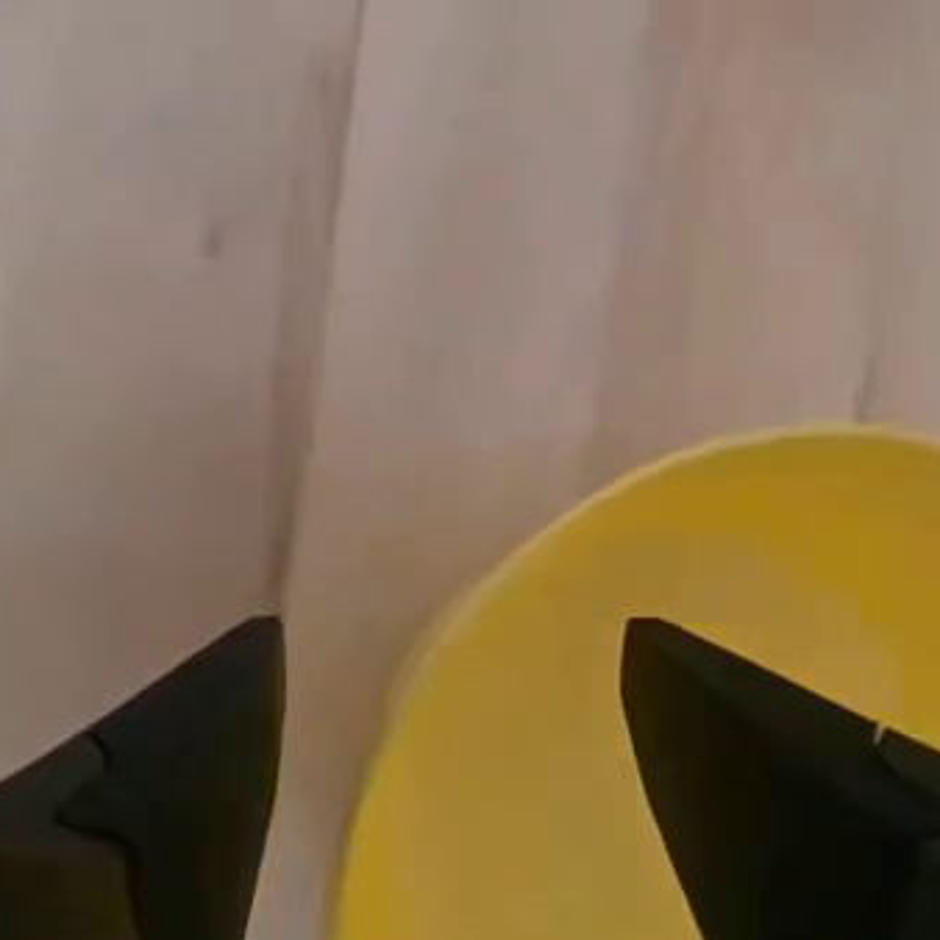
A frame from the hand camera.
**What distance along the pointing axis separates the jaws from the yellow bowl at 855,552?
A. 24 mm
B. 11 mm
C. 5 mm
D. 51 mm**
D.

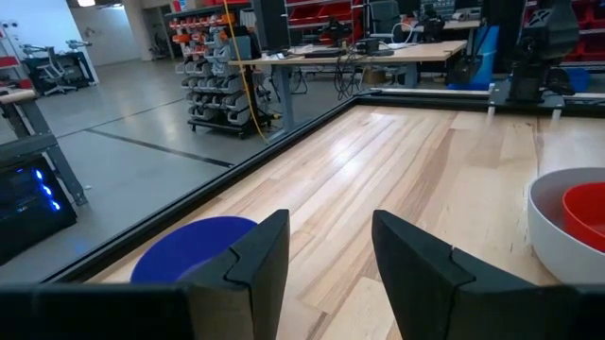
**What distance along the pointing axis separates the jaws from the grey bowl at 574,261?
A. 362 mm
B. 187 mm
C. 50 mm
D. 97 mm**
D.

